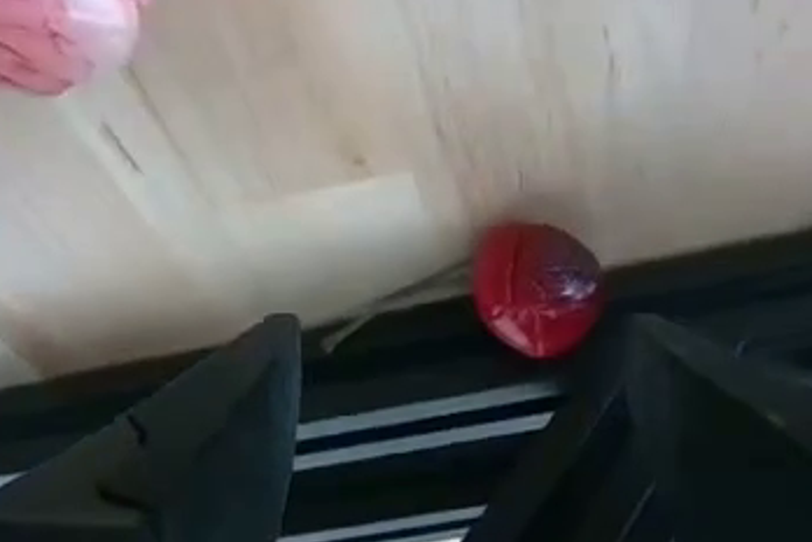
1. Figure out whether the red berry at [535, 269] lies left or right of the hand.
Right.
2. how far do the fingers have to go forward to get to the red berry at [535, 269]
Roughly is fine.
0.02 m.
